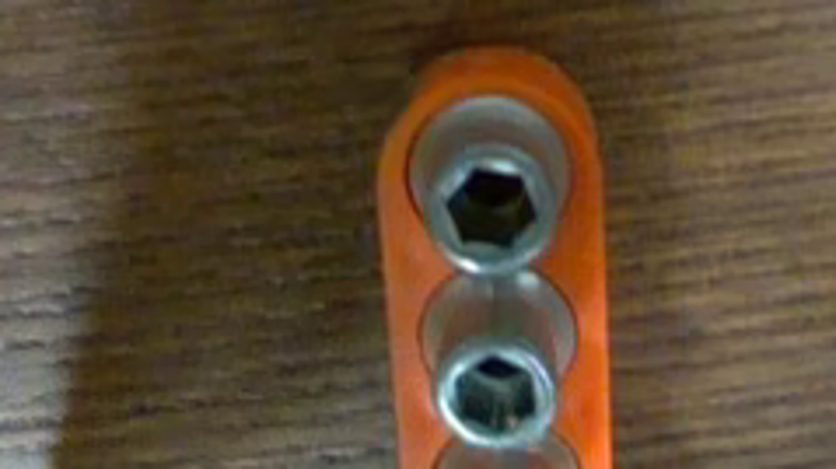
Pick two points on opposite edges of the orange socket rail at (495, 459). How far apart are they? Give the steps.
Real size ~ 1.6 cm
Opposite edges: (401, 463), (611, 456)
Apparent size = sqrt((611 - 401)**2 + (463 - 456)**2) = 210 px
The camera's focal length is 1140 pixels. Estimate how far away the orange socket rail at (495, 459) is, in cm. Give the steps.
Depth = focal length * real size / apparent size = 1140 * 1.6 / 210 = 8.7 cm
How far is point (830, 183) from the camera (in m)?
0.094
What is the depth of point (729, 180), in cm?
9.3
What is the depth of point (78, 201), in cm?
9.2
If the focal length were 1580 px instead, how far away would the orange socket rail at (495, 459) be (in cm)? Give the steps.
Depth = focal length * real size / apparent size = 1580 * 1.6 / 210 = 12.0 cm
